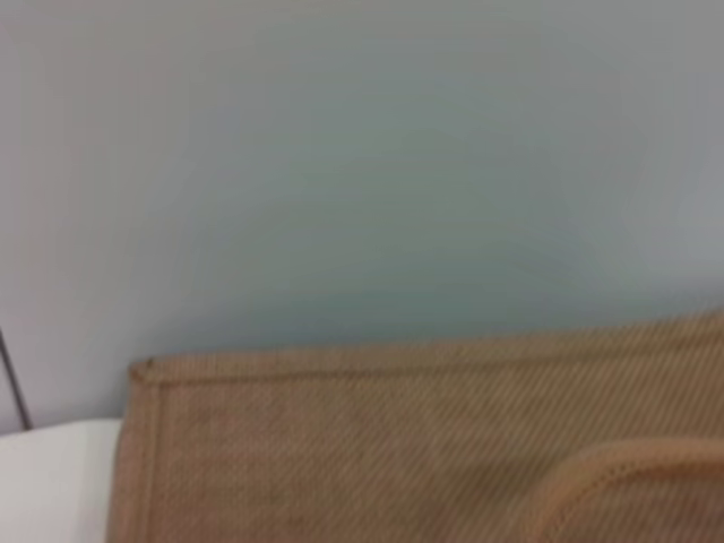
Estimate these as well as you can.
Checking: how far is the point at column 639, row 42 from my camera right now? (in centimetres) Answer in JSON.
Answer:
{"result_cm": 27.8}
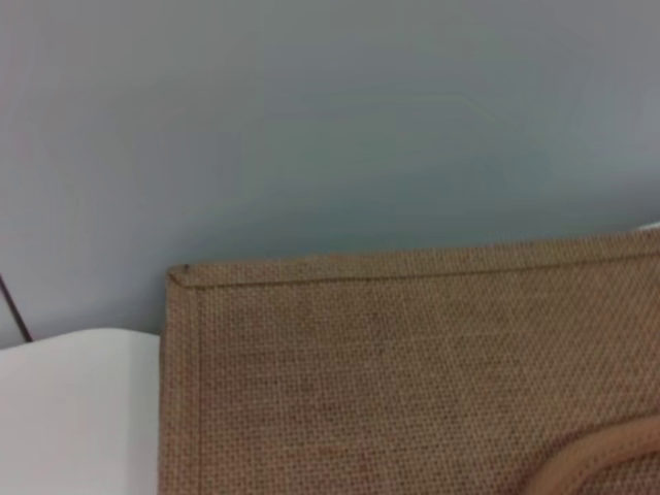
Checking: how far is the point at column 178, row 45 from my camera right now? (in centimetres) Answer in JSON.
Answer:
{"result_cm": 21.3}
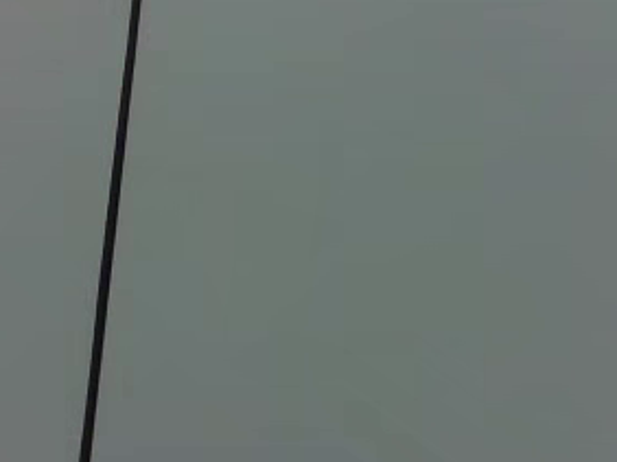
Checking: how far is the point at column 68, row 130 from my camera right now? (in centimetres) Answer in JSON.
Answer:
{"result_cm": 33.6}
